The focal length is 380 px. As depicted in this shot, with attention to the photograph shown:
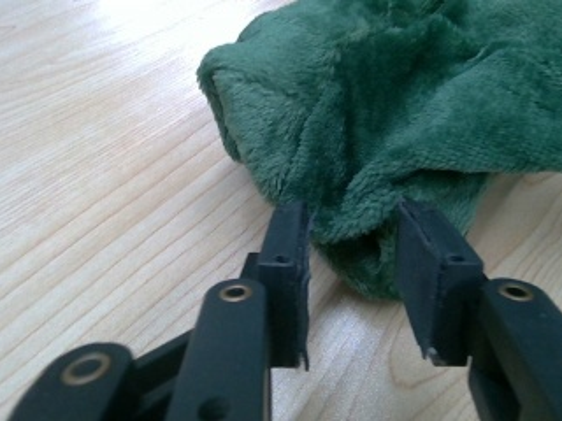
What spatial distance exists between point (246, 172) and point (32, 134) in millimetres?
107

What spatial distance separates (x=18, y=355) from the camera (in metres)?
0.133

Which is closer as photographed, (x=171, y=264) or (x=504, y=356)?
(x=504, y=356)

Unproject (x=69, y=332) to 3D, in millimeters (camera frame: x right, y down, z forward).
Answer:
(-72, 42, 136)

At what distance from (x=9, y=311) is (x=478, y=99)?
171mm

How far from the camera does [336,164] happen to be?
0.362 feet

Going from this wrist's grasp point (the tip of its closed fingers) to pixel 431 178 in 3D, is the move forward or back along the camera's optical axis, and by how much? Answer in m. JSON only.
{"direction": "back", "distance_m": 0.017}

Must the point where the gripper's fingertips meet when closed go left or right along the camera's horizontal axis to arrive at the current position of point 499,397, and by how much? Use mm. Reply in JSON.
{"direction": "right", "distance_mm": 18}

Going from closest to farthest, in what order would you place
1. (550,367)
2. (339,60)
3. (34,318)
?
1. (550,367)
2. (339,60)
3. (34,318)

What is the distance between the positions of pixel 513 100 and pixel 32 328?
0.170 meters

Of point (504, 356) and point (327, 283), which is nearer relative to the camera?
point (504, 356)

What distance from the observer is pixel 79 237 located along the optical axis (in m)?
0.156

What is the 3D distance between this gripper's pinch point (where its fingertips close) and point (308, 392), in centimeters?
5.0

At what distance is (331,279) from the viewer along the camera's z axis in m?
0.136

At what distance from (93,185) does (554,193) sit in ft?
0.631

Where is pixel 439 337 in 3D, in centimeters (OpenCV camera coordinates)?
(3.3, 2.6, 7.5)

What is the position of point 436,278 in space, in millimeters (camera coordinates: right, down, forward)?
(30, 13, 72)

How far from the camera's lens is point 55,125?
0.628 feet

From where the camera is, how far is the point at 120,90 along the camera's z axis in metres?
0.202

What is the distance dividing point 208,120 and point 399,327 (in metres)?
0.126

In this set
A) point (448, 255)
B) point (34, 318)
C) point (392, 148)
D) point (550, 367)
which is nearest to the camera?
point (550, 367)

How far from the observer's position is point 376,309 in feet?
0.422

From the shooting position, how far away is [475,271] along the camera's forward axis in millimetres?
69

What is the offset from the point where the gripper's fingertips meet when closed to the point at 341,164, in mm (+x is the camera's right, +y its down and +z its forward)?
(-2, -21, 1)

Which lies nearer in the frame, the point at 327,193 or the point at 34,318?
the point at 327,193

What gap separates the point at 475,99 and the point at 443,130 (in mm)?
14

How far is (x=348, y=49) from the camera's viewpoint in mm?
118
